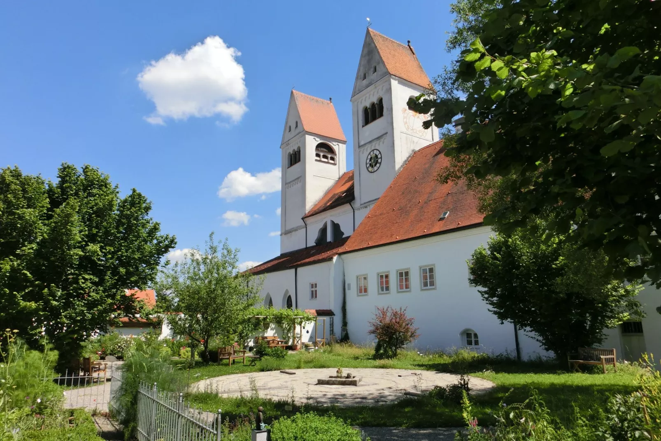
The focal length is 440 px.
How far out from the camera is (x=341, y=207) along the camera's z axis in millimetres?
33656

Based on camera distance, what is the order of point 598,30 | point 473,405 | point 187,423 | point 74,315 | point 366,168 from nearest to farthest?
point 598,30 < point 187,423 < point 473,405 < point 74,315 < point 366,168

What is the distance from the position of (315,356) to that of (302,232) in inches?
753

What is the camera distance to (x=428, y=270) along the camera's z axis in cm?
2212

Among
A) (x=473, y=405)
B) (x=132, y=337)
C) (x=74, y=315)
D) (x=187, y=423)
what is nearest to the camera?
(x=187, y=423)

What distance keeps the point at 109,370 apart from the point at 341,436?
57.0ft

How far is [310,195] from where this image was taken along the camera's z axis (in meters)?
39.0

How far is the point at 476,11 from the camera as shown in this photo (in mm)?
10961

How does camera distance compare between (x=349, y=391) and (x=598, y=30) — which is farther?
(x=349, y=391)

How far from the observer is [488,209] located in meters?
10.3

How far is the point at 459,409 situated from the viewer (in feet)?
29.3

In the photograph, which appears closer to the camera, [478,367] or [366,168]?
[478,367]

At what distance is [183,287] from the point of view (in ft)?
57.7

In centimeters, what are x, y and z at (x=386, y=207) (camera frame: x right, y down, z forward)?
(352, -82, 2786)

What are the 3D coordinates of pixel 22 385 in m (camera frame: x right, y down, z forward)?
(-5.26, 2.82, 7.54)

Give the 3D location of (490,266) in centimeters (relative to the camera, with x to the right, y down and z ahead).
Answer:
(552, 159, 1520)

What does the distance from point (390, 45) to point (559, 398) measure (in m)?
29.9

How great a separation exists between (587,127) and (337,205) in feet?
96.4

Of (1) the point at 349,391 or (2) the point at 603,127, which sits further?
(1) the point at 349,391

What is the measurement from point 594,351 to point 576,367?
74 centimetres

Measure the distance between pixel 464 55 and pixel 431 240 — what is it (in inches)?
719

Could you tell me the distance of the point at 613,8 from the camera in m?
3.88

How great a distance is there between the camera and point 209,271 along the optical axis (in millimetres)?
17953
